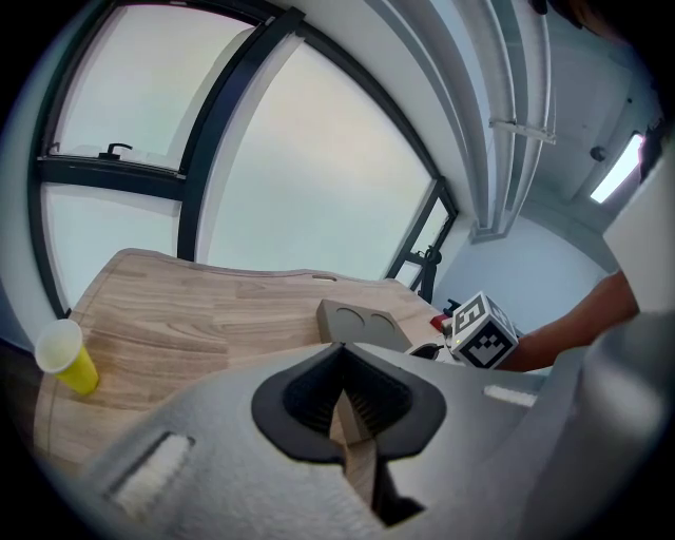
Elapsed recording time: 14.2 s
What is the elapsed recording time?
14.2 seconds
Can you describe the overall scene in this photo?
A fisheye view from behind a gripper shows a table in a room with large frosted windows in dark frames. On the table are a yellow cup and a grey block-like object with round recesses, and a person's arm is on the right near a cube with black-and-white markers. Pipes and a bright light are visible overhead.
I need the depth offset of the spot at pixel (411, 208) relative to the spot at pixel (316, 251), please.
351 millimetres
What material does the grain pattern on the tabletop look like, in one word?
Wood
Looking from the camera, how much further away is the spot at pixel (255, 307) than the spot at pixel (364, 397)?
266 millimetres
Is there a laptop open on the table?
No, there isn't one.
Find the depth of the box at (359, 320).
401 millimetres
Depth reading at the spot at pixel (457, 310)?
212 millimetres
